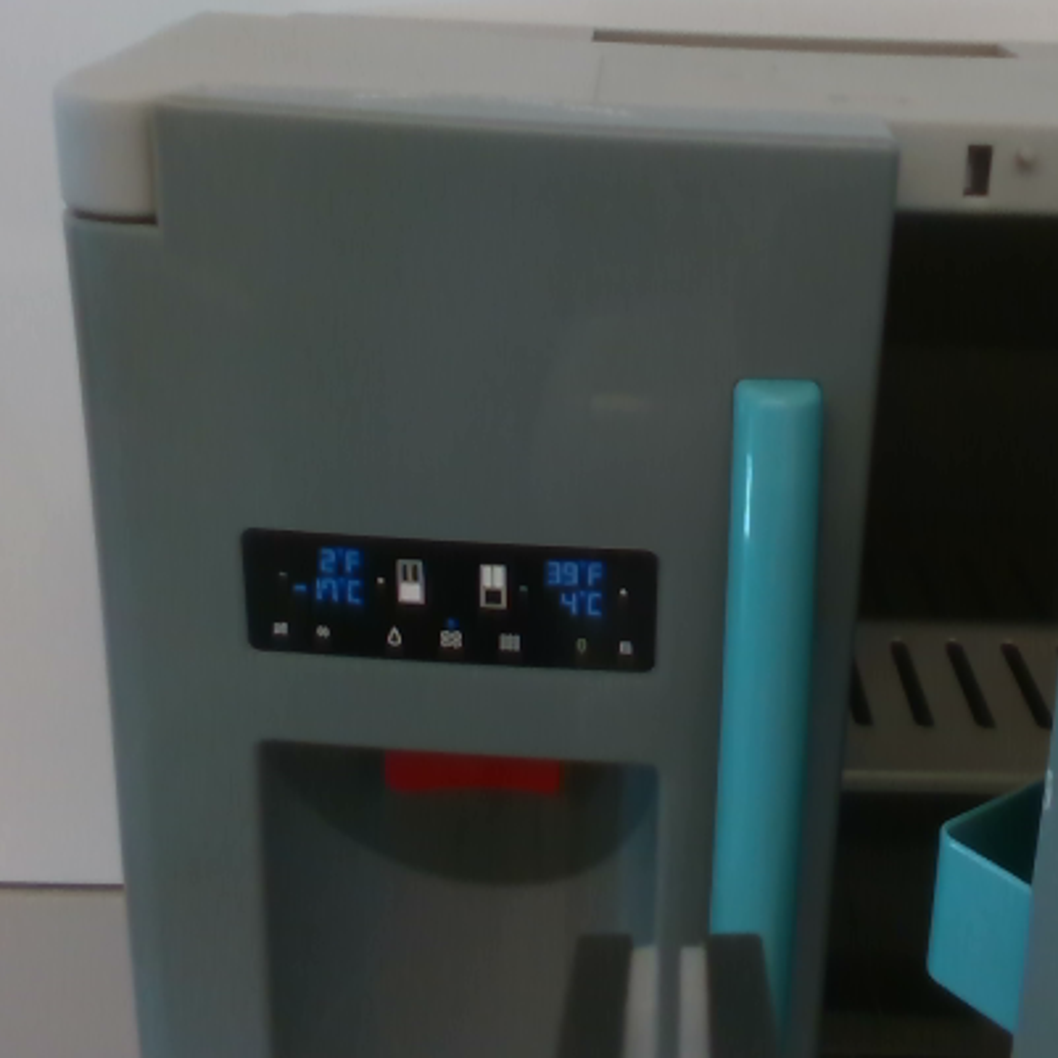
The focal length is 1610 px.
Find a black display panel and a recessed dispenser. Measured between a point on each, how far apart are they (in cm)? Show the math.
Black display panel: pixel (449, 600), depth ≈ 33.4 cm
Recessed dispenser: pixel (457, 874), depth ≈ 39.6 cm
Offset in the image plane ≈ 7.3 cm
Depth offset = 39.6 − 33.4 = 6.2 cm
Straight-line distance = √(offset in the image plane² + depth offset²) = √(7.3² + 6.2²) = 9.6 cm
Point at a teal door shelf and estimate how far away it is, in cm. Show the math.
Position in the image: (990, 914)
Opposite edges: (971, 1008), (992, 801)
Size in the image = √((992 − 971)² + (1008 − 801)²) = 208 px
True size ≈ 4.3 cm
Depth = focal length × true size ÷ size in the image = 1610 × 4.3 ÷ 208 = 33.3 cm
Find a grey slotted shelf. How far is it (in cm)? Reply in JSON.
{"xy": [951, 703], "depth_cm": 45.9}
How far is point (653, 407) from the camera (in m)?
0.32
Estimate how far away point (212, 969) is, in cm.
36.5
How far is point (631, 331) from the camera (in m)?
0.32
